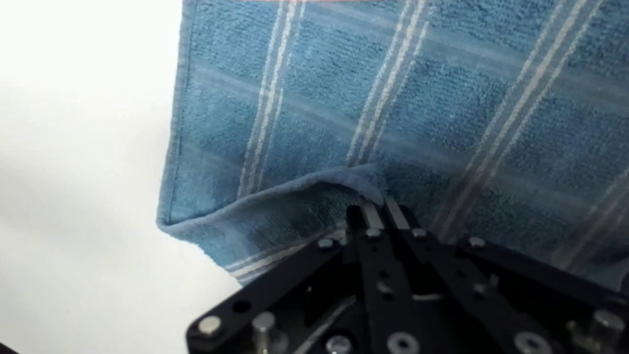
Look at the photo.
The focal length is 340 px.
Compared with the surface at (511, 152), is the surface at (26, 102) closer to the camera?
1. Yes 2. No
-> 2
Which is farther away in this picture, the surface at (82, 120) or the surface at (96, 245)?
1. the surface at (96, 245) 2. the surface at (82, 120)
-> 1
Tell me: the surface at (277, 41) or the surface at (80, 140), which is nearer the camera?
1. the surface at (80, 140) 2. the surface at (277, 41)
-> 2
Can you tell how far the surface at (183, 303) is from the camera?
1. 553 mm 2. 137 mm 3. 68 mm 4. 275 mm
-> 4
